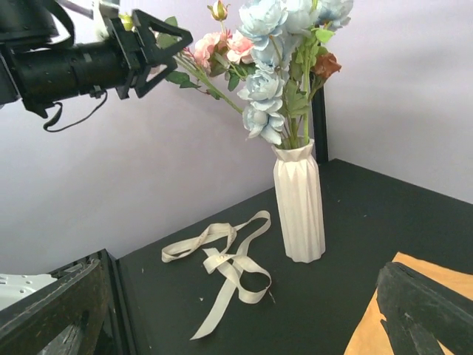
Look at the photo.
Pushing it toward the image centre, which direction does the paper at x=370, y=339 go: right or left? Left
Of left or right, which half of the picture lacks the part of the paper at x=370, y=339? Left
